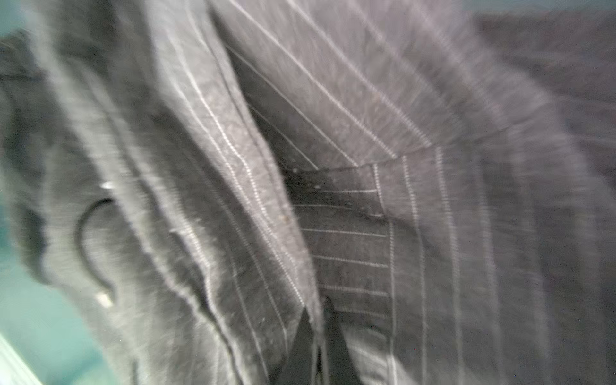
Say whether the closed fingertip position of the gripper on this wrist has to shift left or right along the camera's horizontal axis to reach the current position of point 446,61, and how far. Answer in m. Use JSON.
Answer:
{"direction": "right", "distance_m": 0.041}

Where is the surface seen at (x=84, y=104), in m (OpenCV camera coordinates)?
(-0.078, -0.027, 0.074)

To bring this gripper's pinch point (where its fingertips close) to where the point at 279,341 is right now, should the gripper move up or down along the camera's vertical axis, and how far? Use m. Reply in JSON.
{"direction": "down", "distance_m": 0.020}

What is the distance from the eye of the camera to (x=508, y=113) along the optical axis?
6.5 cm

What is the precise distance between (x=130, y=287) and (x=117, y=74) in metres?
0.09

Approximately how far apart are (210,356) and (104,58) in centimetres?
12.8

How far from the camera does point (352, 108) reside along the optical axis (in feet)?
0.25

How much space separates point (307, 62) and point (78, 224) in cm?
12.7

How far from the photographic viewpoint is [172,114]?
85 millimetres

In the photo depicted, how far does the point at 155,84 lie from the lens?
0.08 m

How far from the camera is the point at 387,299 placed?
10.1 cm

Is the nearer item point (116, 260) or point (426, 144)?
point (426, 144)

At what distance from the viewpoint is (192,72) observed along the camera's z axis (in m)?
0.07

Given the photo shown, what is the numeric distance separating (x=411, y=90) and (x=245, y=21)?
0.06m

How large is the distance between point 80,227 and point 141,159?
58 millimetres

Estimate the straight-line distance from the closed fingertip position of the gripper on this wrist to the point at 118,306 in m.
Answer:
0.09

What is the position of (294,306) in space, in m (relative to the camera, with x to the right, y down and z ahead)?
(-0.008, 0.056, 0.109)

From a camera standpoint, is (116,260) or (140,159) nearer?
(140,159)

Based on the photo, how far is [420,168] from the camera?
80 mm

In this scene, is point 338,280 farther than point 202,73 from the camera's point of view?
Yes

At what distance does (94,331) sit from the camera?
0.455 feet

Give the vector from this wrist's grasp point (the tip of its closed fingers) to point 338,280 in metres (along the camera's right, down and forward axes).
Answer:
(0.014, -0.009, 0.010)

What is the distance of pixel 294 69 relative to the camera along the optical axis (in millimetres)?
73

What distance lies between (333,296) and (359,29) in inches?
3.98

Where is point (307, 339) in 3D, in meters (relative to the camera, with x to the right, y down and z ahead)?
(-0.001, 0.046, 0.069)
